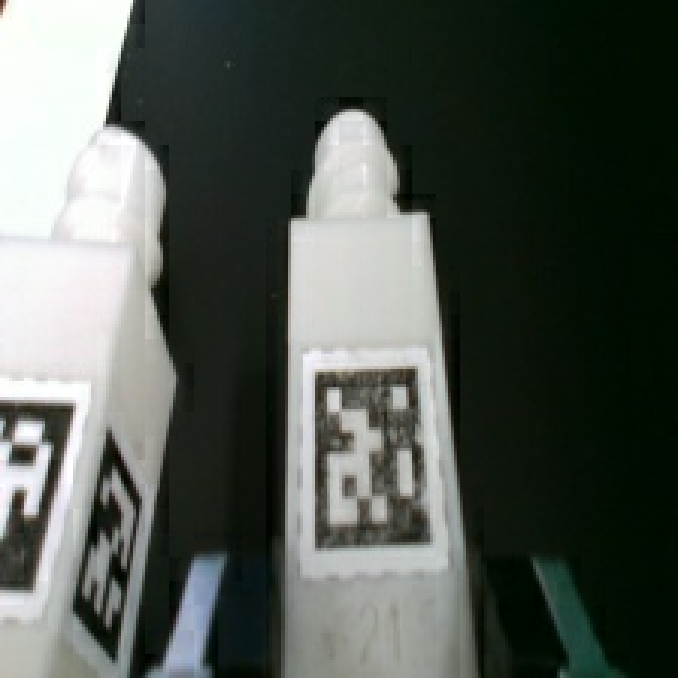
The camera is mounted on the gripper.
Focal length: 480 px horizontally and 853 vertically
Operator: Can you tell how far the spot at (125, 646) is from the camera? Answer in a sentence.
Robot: In this image, the depth of the spot at (125, 646) is roughly 9.2cm.
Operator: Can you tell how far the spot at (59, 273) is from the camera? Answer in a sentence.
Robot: In this image, the depth of the spot at (59, 273) is roughly 9.2cm.
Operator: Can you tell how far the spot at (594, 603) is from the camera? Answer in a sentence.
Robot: In this image, the depth of the spot at (594, 603) is roughly 10.3cm.
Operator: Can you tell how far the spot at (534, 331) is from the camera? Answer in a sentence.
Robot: In this image, the depth of the spot at (534, 331) is roughly 12.7cm.
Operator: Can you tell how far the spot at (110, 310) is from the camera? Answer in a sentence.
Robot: In this image, the depth of the spot at (110, 310) is roughly 9.0cm.
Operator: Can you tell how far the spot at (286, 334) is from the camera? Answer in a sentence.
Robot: In this image, the depth of the spot at (286, 334) is roughly 12.5cm.
